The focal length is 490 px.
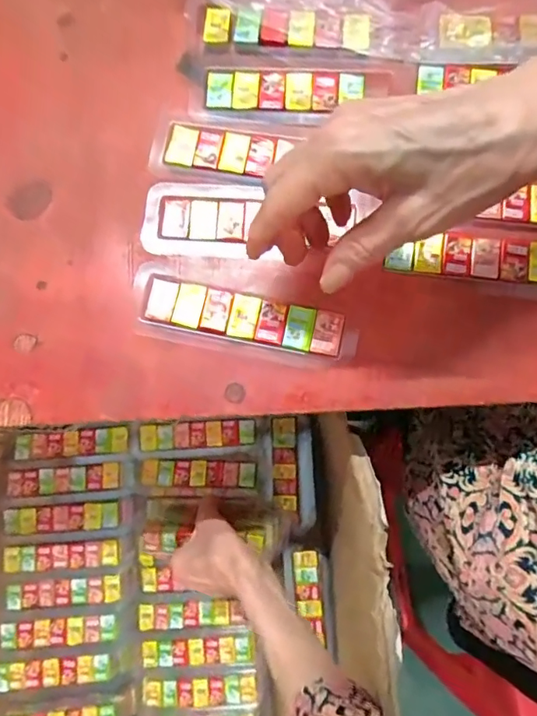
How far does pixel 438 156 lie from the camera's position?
182mm

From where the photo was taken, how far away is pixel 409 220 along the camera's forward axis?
19.8 cm

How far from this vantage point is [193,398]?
0.965ft

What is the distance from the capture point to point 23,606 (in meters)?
0.514

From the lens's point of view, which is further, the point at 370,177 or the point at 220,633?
the point at 220,633

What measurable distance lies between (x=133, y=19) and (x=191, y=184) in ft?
0.430

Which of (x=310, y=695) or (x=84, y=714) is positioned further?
(x=84, y=714)

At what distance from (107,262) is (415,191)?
0.642 feet

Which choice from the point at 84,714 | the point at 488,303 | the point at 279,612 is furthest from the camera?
the point at 84,714

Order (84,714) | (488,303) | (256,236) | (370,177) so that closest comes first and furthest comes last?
(370,177), (256,236), (488,303), (84,714)

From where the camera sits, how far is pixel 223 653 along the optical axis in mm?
536

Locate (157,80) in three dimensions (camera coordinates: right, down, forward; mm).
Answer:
(-74, -186, 329)

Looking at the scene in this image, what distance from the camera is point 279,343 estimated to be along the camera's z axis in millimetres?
291

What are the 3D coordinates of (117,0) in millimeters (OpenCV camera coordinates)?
(-104, -247, 338)

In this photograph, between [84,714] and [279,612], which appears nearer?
[279,612]

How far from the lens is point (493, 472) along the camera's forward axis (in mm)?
362

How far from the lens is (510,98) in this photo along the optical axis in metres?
0.179

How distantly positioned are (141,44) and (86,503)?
42.3 centimetres

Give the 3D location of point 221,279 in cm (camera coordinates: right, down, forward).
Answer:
(-2.8, -4.8, 29.5)

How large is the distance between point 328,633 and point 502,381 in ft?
1.231

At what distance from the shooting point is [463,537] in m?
0.359

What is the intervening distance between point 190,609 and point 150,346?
0.382 metres

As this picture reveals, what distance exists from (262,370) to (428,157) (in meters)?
0.151
